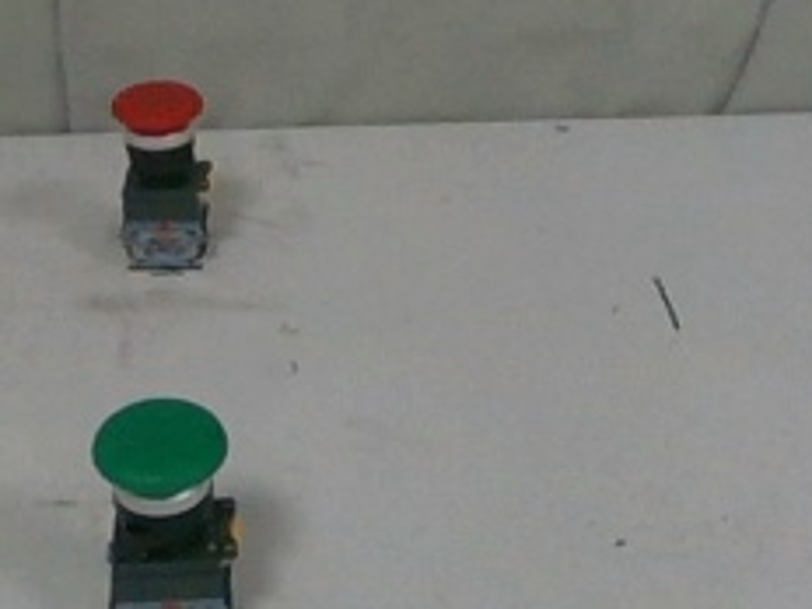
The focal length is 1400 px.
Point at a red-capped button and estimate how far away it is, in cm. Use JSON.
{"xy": [155, 110], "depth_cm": 57.1}
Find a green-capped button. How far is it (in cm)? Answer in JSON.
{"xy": [155, 449], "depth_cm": 39.0}
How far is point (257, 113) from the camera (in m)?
0.700
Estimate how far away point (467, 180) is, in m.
0.660
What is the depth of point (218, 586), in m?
0.400
